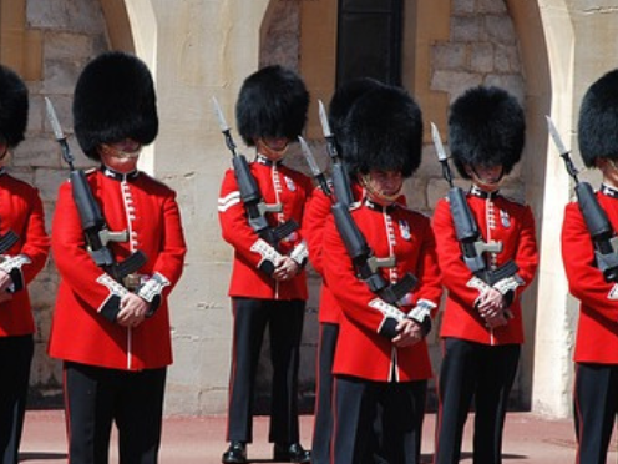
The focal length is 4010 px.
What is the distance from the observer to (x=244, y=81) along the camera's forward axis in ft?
59.1

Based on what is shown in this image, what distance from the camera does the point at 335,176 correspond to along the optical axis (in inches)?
551

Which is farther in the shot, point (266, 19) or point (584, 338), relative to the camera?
point (266, 19)

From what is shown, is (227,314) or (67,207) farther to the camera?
(227,314)

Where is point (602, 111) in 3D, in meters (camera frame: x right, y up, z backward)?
(1.06, 0.44, -14.52)

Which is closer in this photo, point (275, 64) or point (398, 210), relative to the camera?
point (398, 210)

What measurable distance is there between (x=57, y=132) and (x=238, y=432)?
3121 mm

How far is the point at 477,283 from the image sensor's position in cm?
1428

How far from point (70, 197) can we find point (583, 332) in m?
2.10

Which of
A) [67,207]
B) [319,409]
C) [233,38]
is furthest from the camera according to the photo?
[233,38]

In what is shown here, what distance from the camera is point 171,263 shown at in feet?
42.2

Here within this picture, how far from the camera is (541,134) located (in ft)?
67.1

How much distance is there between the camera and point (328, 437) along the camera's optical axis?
15.6 m

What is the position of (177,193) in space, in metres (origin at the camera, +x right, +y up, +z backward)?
(-0.62, 0.18, -18.96)

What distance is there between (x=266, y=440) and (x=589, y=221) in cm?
478

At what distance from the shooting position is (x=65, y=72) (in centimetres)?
1962

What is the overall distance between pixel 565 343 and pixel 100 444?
25.0ft

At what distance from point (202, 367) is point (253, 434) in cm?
76

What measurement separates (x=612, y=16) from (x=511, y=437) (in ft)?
7.45

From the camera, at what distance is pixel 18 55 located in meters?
19.4

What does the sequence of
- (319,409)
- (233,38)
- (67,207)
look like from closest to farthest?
(67,207) < (319,409) < (233,38)

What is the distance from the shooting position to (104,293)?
1257 centimetres

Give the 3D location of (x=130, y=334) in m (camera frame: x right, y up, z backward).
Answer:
(-0.56, -0.32, -12.61)
